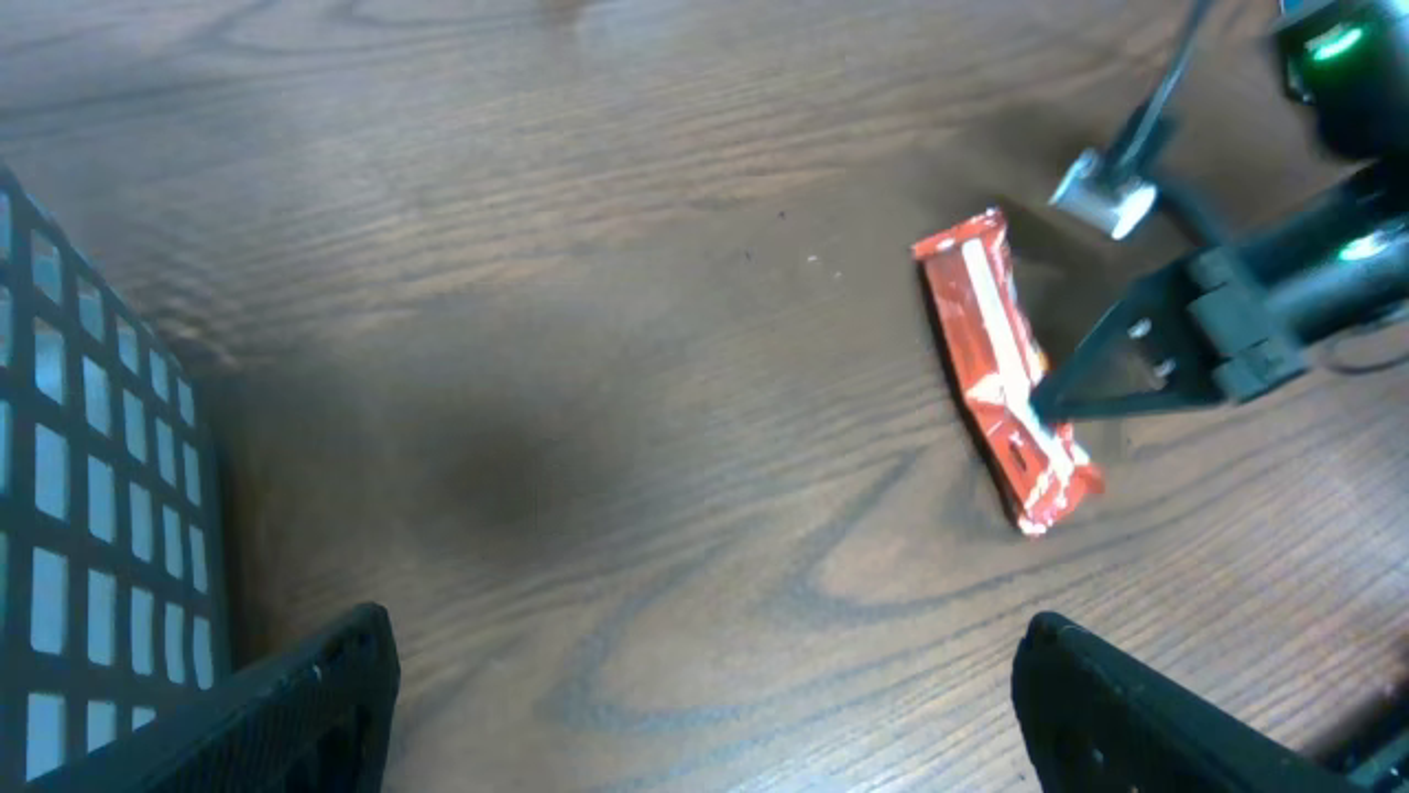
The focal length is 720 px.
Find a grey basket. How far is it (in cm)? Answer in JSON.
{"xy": [115, 624], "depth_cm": 20.2}
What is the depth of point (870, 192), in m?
0.448
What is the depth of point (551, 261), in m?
0.401
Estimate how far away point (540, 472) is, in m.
0.347
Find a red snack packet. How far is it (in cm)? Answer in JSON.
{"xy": [1044, 472], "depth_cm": 36.1}
